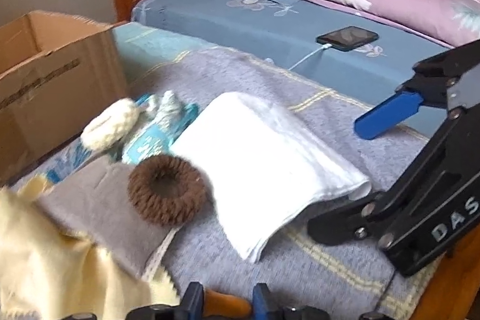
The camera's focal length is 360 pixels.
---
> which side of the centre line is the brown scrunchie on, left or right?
left
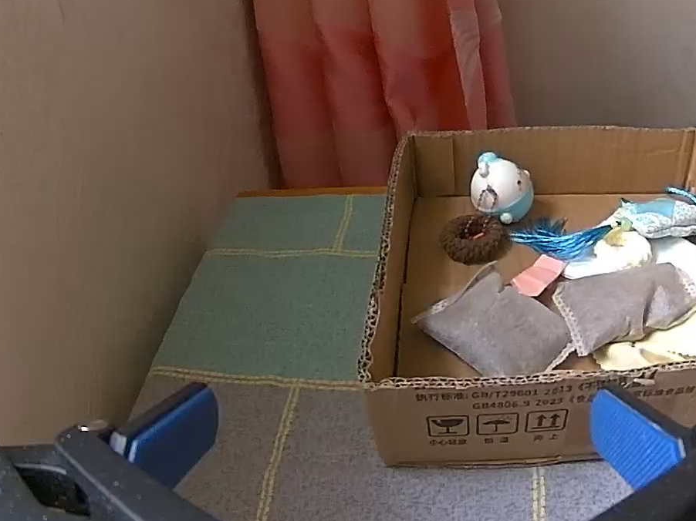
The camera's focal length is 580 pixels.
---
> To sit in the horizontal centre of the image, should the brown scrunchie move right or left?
left
